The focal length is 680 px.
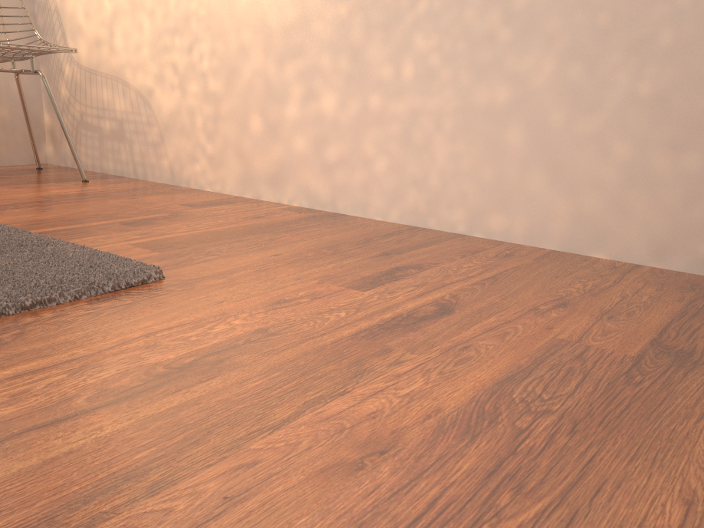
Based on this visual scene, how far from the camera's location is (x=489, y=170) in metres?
1.87

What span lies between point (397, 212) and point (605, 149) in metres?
0.62

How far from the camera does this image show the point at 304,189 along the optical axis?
2250 mm

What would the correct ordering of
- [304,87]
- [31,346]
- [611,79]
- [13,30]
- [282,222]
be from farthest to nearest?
[13,30], [304,87], [282,222], [611,79], [31,346]

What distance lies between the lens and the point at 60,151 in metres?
3.01

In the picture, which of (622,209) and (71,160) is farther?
(71,160)

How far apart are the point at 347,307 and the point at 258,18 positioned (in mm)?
1387

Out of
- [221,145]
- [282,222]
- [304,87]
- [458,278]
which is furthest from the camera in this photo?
[221,145]

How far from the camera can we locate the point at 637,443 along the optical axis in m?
0.76

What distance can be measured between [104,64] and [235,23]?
2.38 feet

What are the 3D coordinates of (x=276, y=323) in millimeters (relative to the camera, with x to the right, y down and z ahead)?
(-123, 97, 1093)

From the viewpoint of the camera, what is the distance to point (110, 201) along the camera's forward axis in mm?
2169

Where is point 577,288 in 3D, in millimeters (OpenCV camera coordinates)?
(469, 53, 1416)

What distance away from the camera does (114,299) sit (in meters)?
1.17

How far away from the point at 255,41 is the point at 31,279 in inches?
52.9

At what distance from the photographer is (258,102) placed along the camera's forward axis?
7.56 feet

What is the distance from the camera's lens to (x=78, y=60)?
9.26 feet

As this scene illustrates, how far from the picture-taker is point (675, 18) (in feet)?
5.14

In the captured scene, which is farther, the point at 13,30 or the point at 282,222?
the point at 13,30

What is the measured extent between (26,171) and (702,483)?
2756 mm

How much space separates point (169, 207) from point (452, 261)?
3.18 feet

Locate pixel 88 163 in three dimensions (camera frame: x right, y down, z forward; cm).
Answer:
(-112, -42, 291)

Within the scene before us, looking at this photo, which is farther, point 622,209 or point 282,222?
point 282,222
